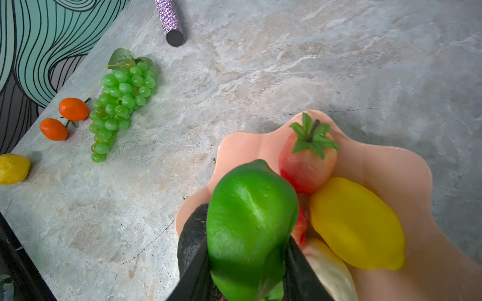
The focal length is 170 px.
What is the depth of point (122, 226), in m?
0.266
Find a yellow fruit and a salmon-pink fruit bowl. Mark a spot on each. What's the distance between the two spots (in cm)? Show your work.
Yellow fruit: at (357, 224), depth ≈ 13.8 cm
Salmon-pink fruit bowl: at (439, 275), depth ≈ 13.6 cm
Offset across the image ≈ 7.5 cm
Depth offset = 13.8 - 13.6 = 0.2 cm
Straight-line distance = √(offset across the image² + depth offset²) = √(7.5² + 0.2²) = 7.5 cm
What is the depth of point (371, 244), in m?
0.135
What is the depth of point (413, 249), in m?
0.152
